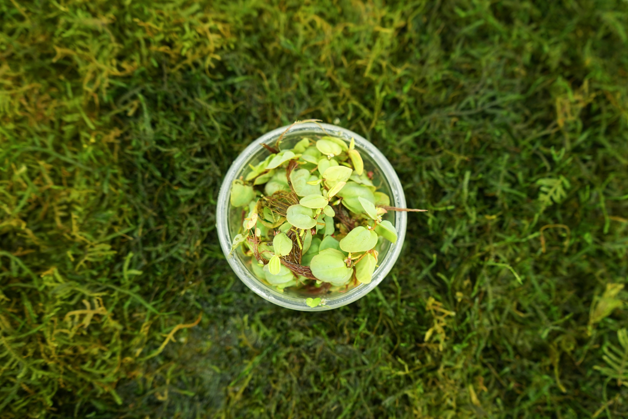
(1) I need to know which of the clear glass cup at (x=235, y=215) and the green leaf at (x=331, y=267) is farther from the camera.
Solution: clear glass cup
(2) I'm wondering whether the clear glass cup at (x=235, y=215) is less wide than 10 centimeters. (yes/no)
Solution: Yes
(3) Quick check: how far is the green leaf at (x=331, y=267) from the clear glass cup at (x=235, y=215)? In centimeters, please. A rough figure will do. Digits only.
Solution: 5
